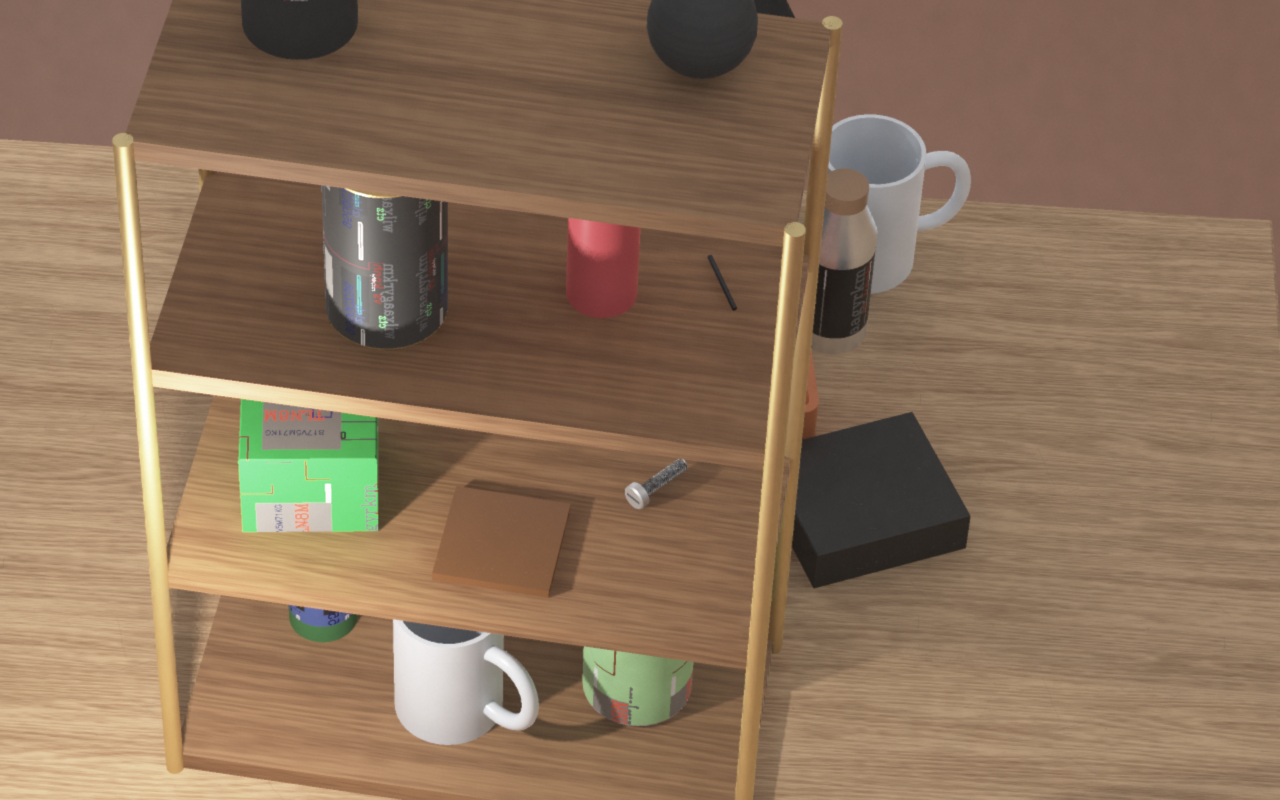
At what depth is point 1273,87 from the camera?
3760mm

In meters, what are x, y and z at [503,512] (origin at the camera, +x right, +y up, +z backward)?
(-0.078, -0.064, -2.256)

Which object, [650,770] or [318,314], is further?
[650,770]

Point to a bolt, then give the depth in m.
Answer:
(654, 483), 2.268 m

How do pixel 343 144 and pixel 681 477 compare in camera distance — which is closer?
pixel 343 144

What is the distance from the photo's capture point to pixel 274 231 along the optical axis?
7.137 feet

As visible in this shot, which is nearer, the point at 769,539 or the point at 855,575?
the point at 769,539

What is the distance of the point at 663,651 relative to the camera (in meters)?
2.208

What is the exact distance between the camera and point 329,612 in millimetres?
2388

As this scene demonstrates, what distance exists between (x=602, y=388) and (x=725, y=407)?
0.218ft

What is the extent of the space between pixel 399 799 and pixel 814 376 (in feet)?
1.296

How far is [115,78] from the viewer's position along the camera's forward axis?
371.1 cm

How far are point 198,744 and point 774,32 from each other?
1.960 ft

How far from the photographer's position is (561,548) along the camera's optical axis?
2.246 meters

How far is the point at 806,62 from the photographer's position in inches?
80.19

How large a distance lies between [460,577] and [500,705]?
0.152 meters

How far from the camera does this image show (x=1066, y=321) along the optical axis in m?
2.634

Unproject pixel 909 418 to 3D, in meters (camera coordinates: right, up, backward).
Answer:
(0.172, -0.012, -2.525)
